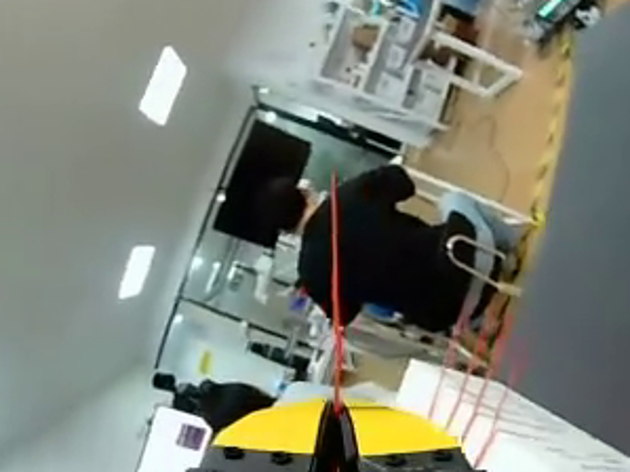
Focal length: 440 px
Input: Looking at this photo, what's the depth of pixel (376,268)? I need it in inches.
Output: 58.5 inches.
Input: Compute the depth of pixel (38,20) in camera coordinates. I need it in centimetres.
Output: It's roughly 172.4 centimetres from the lens.
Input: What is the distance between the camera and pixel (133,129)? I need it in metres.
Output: Roughly 3.385 metres from the viewpoint.
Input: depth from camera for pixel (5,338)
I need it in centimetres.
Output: The depth is 244.0 centimetres.
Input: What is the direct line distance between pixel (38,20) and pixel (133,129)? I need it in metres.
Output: Just about 1.675 metres.
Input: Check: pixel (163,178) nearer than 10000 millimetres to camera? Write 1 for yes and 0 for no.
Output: 1
